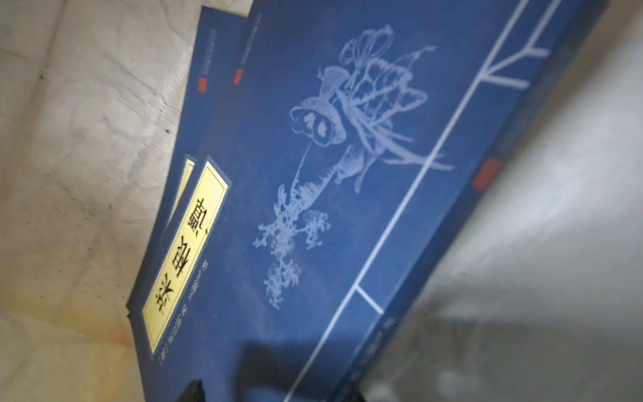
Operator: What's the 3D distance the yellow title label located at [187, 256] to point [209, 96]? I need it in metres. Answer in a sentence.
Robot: Measured in 3D, the distance from the yellow title label located at [187, 256] to point [209, 96] is 0.07 m.
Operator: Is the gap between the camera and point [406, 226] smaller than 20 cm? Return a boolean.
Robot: True
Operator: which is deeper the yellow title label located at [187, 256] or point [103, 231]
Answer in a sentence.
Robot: Of the yellow title label located at [187, 256] and point [103, 231], the one sitting further away is point [103, 231].
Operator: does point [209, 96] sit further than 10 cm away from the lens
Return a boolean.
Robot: True
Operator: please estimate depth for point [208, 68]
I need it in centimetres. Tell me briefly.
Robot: In camera coordinates, point [208, 68] has a depth of 16 cm.
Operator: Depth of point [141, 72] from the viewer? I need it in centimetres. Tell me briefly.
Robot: Point [141, 72] sits 17 cm from the camera.
